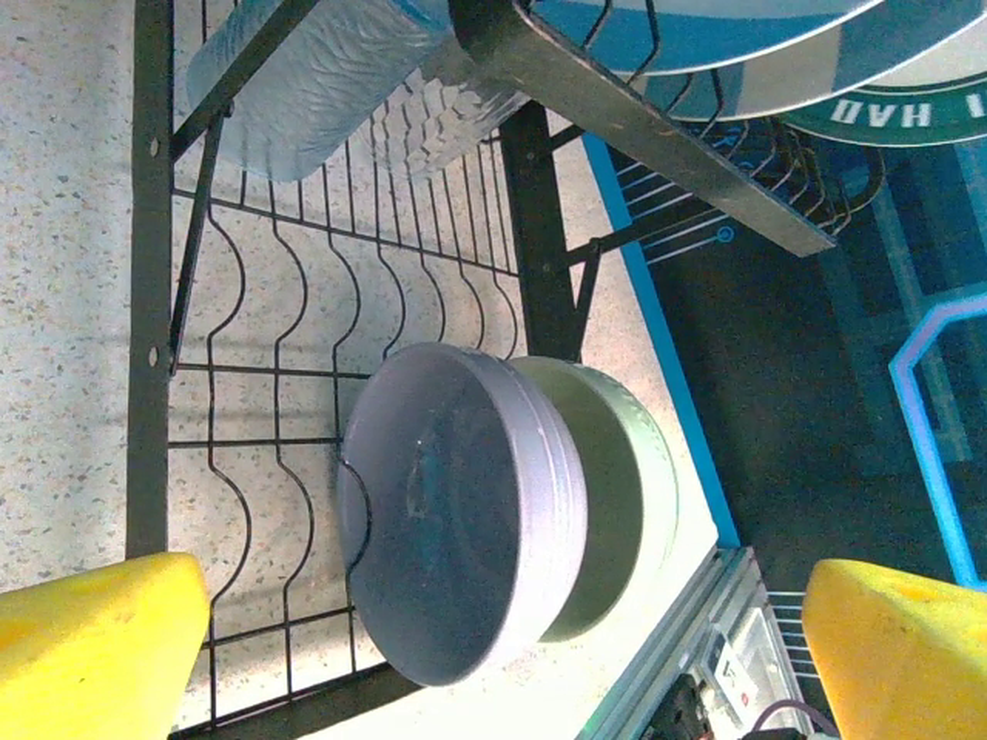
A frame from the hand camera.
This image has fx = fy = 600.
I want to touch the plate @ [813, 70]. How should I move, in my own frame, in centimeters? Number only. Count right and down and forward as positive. [+9.6, -7.2, +14.1]
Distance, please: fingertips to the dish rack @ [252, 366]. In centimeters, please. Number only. 27.6
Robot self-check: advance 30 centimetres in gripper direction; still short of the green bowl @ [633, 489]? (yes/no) No
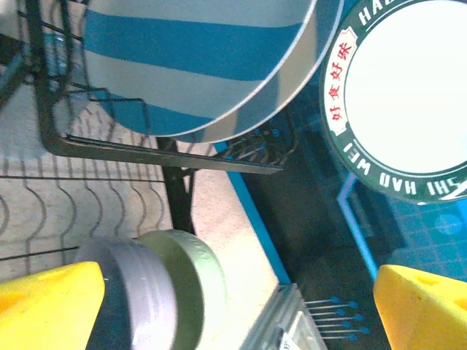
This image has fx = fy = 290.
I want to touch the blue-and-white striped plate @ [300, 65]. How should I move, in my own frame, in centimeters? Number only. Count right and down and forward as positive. [+4.1, -5.2, +13.1]
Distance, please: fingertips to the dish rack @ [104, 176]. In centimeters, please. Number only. 37.6
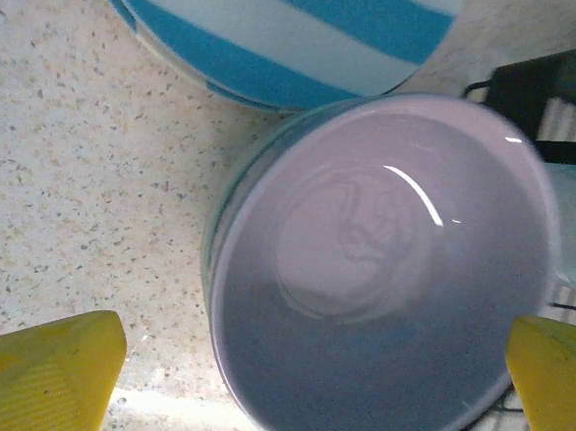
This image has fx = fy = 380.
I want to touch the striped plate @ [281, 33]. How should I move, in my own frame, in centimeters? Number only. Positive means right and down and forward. [-1.7, -5.8, +13.7]
